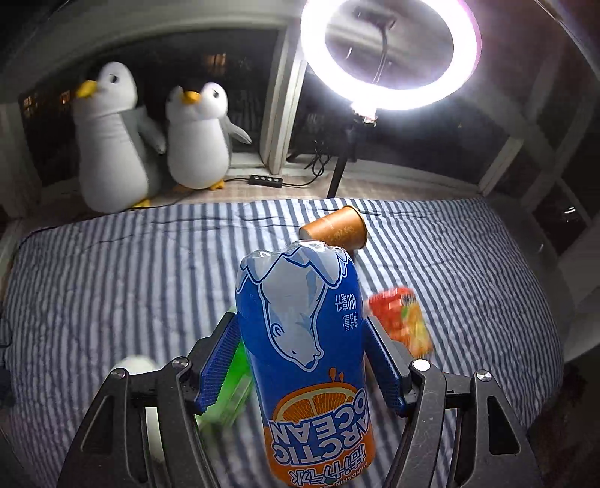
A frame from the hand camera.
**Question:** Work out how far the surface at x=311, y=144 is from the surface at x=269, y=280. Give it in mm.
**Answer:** 480 mm

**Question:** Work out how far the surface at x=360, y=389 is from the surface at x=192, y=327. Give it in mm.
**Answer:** 245 mm

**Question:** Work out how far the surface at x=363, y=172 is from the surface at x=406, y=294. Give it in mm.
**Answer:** 422 mm

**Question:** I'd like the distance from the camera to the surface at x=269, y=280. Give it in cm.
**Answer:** 9.0 cm

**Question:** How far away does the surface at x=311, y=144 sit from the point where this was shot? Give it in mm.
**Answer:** 488 mm

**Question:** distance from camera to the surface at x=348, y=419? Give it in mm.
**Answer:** 76 mm

